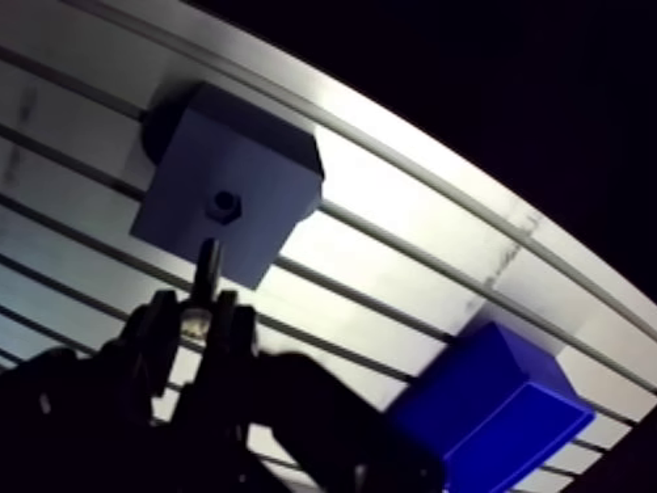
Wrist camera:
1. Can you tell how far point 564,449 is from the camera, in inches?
19 in
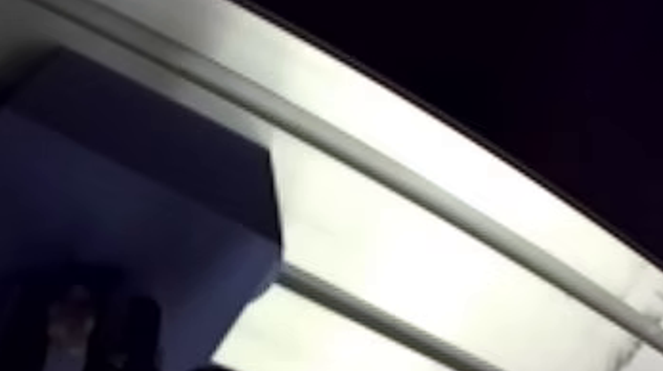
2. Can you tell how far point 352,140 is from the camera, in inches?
10 in
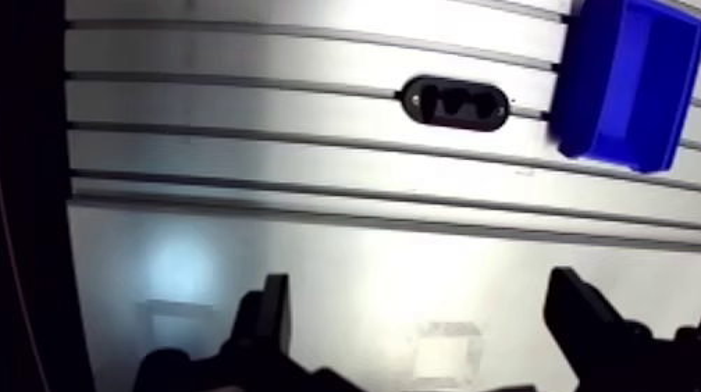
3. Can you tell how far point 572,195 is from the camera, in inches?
21 in
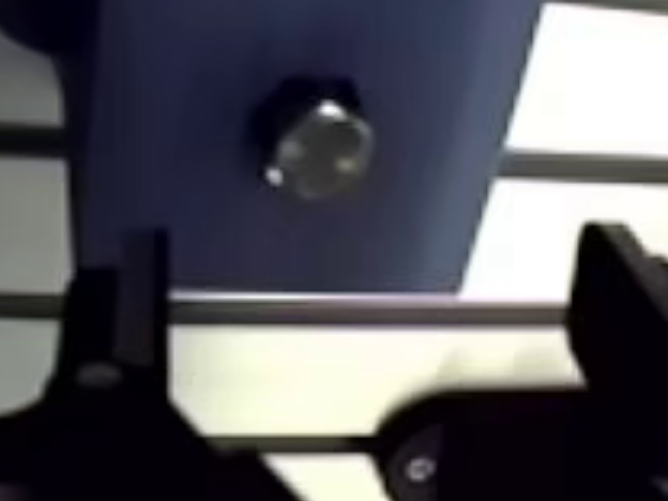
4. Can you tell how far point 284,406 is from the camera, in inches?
14 in
